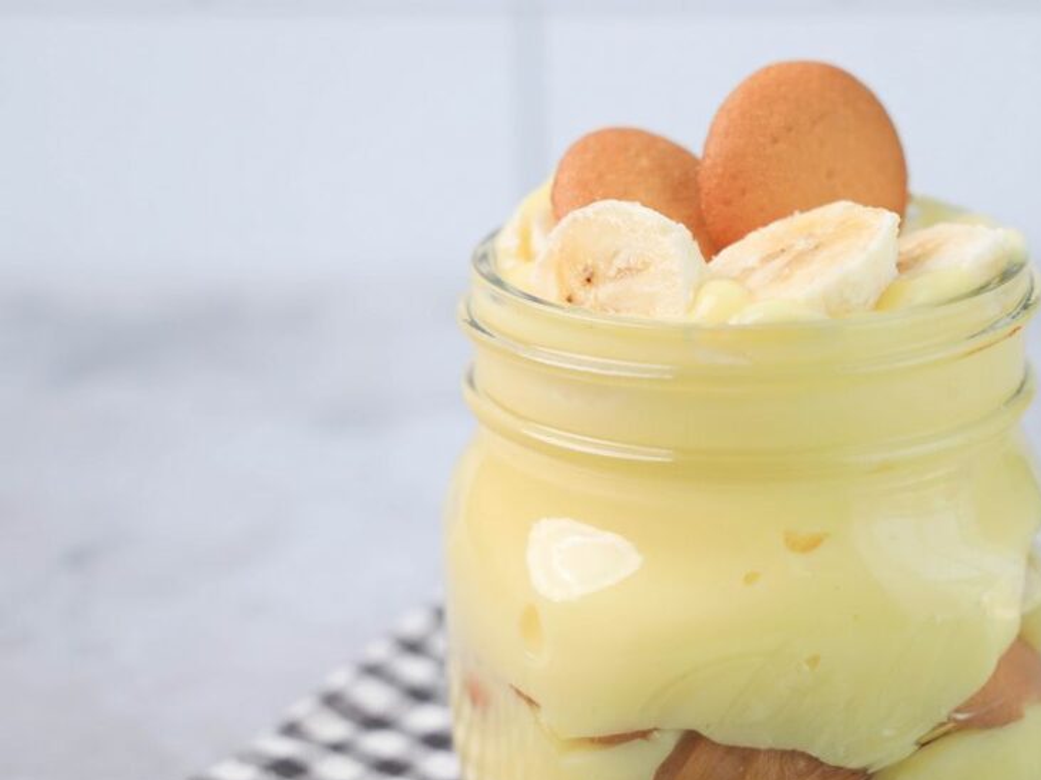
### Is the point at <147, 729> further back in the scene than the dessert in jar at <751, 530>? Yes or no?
yes

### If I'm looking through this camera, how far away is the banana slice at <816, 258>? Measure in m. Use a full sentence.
From the viewpoint of this photo, the banana slice at <816, 258> is 0.451m away.

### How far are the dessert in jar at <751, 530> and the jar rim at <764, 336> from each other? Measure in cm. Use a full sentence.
The dessert in jar at <751, 530> and the jar rim at <764, 336> sit about 3.0cm from each other.

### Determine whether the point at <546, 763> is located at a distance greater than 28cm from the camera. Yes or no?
yes

